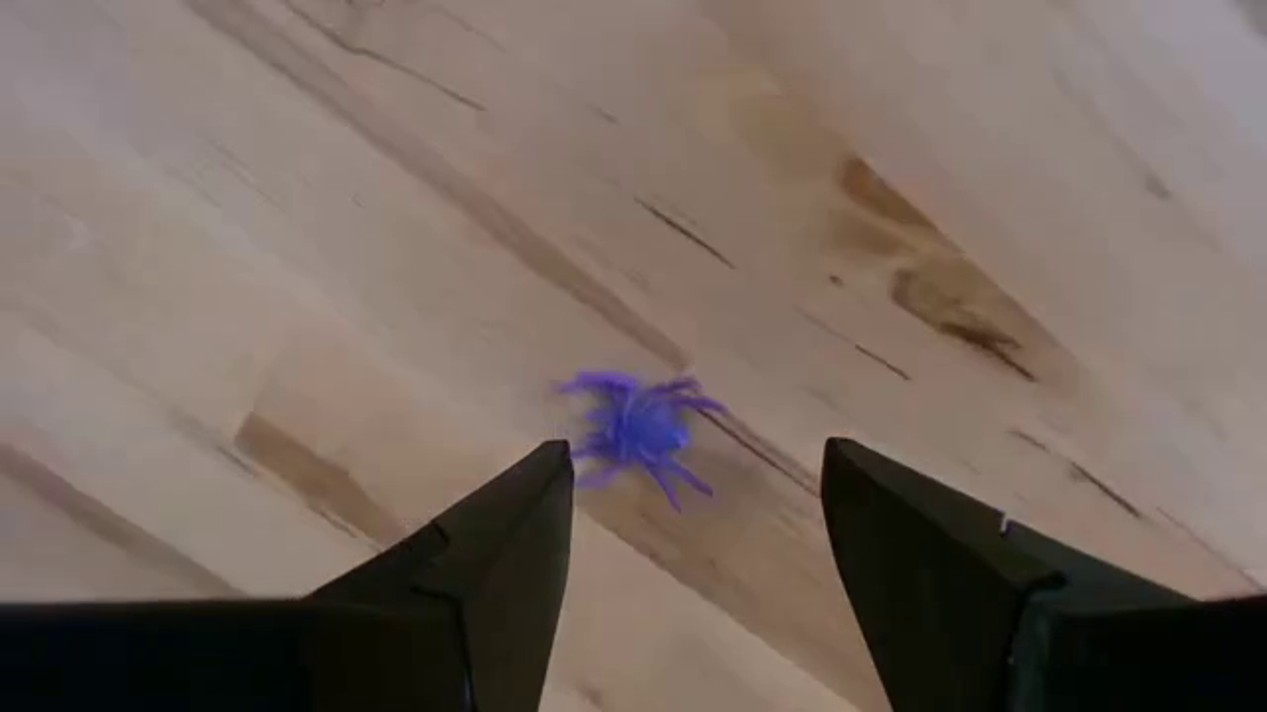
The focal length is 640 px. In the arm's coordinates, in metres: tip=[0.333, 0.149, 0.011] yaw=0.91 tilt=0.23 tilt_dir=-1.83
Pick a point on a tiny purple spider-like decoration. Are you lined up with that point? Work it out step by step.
Tiny purple spider-like decoration: pixel (638, 430)
Where the gripper would land: (717, 418)
Gap right in the picture ≈ -0.015 m
Gap up in the picture ≈ -0.004 m
Picture right, in the arm's axes = (cos(yaw), sin(yaw)) = (cos(0.91), sin(0.91)) = (0.614, 0.790)
Picture up, in the arm's axes = (-sin(yaw), cos(yaw)) = (-0.790, 0.614)
Move = gap right · picture right + gap up · picture up = -0.015 · (0.614, 0.790) + (-0.004) · (-0.790, 0.614) = (-0.006, -0.014) m
Goal = tip + move = (0.333, 0.149) + (-0.006, -0.014) = (0.327, 0.135) m
Length of the move = √((-0.006)² + (-0.014)²) = 0.015 m
Lined up (within 0.02 m)? 0.015 < 0.02, so yes
